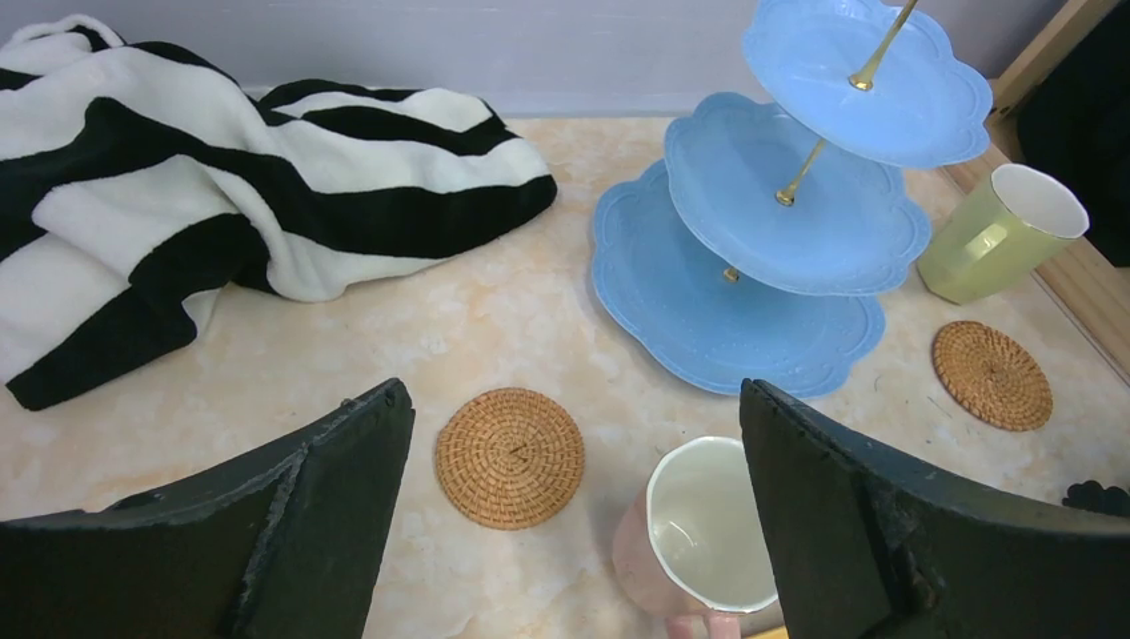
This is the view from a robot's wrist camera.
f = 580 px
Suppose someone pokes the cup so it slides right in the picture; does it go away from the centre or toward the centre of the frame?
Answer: Away from the centre
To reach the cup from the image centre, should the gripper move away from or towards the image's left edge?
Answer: Away from
